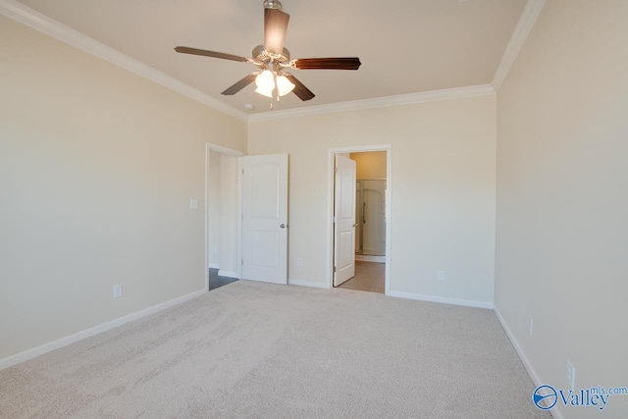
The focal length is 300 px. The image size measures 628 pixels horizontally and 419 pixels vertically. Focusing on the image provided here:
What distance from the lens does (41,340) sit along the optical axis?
94.7 inches

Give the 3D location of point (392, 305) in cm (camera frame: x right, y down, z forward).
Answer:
(99, 120, 369)

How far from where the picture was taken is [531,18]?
220 centimetres

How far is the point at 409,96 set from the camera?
12.8 ft

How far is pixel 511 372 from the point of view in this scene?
2213mm

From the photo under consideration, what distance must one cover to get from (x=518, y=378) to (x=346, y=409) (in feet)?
4.34

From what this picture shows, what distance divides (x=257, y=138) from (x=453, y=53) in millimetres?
3095

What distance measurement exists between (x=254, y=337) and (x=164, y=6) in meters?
2.84

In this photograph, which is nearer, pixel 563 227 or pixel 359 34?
pixel 563 227

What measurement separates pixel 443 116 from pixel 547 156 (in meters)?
2.07

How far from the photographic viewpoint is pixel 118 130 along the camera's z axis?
2953 mm

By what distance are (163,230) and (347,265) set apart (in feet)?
9.36

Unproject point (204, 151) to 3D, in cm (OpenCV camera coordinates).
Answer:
(-150, -79, 405)

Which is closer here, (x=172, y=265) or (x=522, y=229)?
(x=522, y=229)

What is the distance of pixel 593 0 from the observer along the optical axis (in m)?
1.39

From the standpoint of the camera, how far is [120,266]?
2.99 meters

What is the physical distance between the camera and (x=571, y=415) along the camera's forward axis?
1.52 meters

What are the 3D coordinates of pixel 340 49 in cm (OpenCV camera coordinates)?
(24, -151, 278)

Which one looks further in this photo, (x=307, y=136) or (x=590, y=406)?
(x=307, y=136)

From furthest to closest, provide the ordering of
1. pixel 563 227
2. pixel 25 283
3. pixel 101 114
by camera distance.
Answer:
pixel 101 114 → pixel 25 283 → pixel 563 227

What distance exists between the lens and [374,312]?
3459mm

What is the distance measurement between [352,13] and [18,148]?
2744 millimetres

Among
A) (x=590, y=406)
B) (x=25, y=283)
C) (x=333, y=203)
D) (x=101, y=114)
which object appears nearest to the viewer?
(x=590, y=406)
